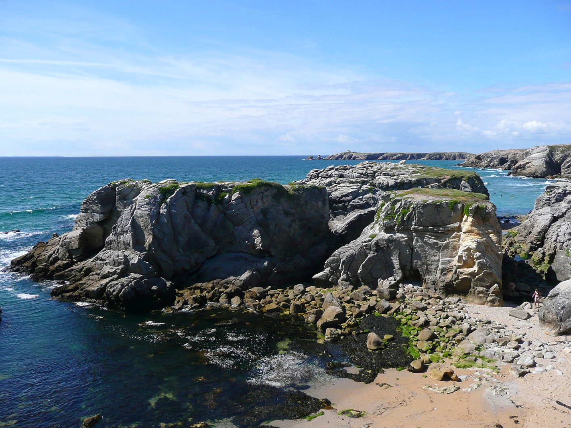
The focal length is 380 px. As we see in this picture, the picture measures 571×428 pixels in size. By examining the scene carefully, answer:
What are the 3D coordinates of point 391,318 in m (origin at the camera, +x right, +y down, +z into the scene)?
(7.59, 7.50, 27.01)

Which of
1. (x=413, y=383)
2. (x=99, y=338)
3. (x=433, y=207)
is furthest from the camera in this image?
(x=433, y=207)

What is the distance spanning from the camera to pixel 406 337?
2436 cm

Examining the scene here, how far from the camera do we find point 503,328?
75.7 ft

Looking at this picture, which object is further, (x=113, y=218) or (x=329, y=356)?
(x=113, y=218)

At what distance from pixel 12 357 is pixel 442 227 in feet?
102

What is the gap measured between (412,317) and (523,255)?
2360cm

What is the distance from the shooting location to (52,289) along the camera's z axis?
109 ft

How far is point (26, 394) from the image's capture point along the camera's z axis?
19.5 metres

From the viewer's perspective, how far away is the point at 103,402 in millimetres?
18777

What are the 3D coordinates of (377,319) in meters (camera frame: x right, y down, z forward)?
(6.58, 7.53, 26.99)

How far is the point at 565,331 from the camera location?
21.3 m

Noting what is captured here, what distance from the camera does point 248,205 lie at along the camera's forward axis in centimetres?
3740

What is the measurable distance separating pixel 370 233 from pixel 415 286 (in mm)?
5849

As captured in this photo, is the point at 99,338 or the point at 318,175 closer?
the point at 99,338

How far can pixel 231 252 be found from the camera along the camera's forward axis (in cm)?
3617

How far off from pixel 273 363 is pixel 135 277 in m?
15.2

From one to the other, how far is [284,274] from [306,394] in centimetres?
1709

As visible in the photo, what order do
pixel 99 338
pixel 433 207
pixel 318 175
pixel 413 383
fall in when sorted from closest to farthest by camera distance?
pixel 413 383 < pixel 99 338 < pixel 433 207 < pixel 318 175

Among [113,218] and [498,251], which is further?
[113,218]

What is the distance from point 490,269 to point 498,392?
12218 mm

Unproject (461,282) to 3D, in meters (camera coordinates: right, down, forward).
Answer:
(13.44, 5.22, 28.76)

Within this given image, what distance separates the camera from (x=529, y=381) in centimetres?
1822
